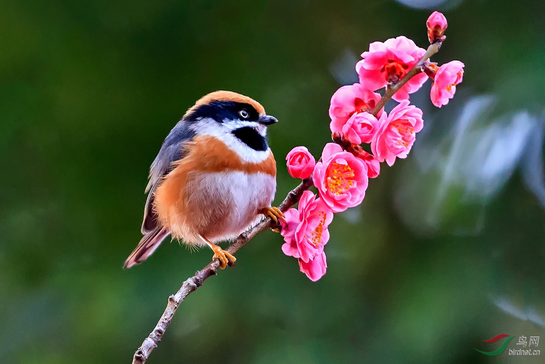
please estimate depth for the bird at (210, 177)
=> 33.2 cm
please estimate depth for the plum blossom cluster
=> 26.0 cm
please estimate depth for pixel (324, 70)
=> 45.9 cm
please estimate depth for pixel (229, 131)
=> 33.6 cm
please estimate depth for pixel (18, 106)
=> 41.2 cm
please estimate depth for pixel (518, 195)
=> 40.4 cm
